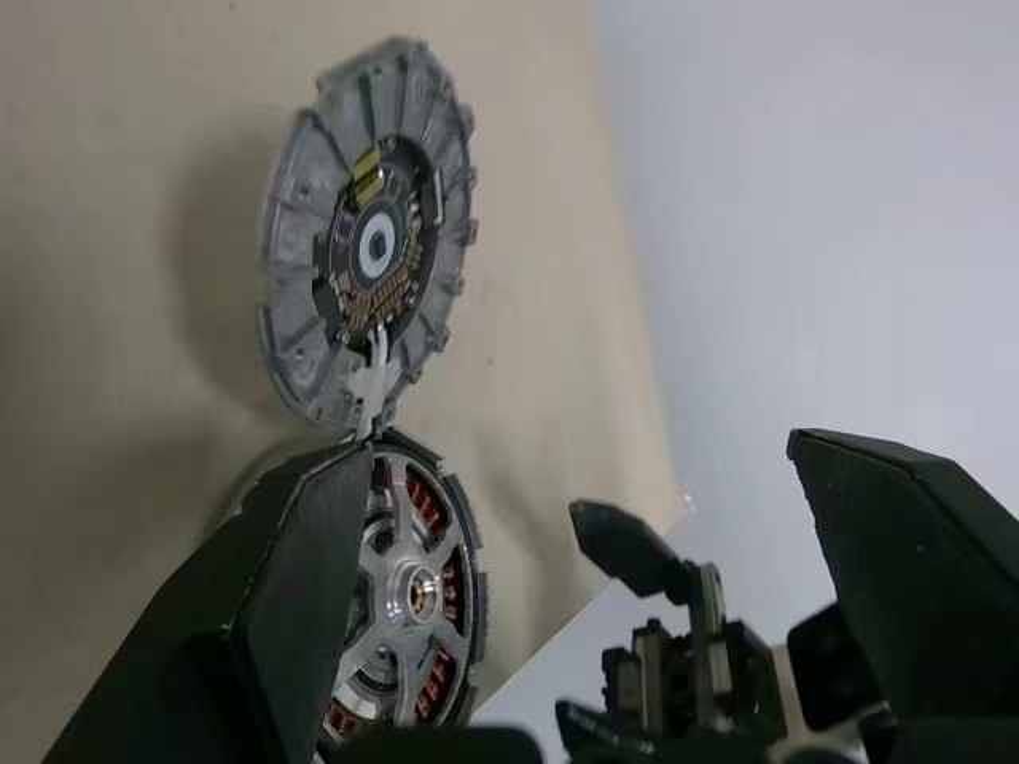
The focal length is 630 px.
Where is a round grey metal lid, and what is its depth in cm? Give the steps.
Location: (370, 226)
Opposite edges: (317, 424), (416, 42)
Apparent span = sqrt((416 - 317)**2 + (424 - 42)**2) = 395 px
Physical span ~ 8.3 cm
Depth = focal length * physical span / apparent span = 630 * 8.3 / 395 = 13.2 cm
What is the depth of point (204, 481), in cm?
14.5
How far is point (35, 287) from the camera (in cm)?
11.7
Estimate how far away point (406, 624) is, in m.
0.175
